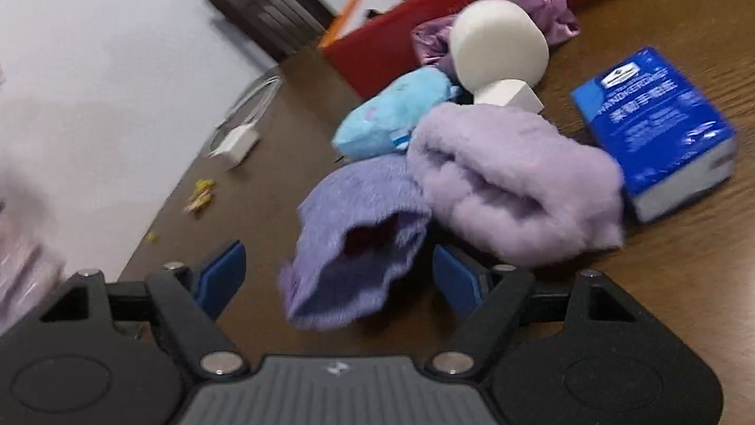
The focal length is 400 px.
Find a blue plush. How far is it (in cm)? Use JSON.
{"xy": [392, 117], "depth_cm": 24.5}
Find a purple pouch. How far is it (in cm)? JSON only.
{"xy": [354, 239], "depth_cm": 15.6}
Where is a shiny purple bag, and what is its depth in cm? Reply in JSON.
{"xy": [535, 0], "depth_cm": 22.1}
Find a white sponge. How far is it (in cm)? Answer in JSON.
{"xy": [497, 48], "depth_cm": 21.3}
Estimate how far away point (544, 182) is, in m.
0.120
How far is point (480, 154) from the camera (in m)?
0.144
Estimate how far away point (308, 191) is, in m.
0.332
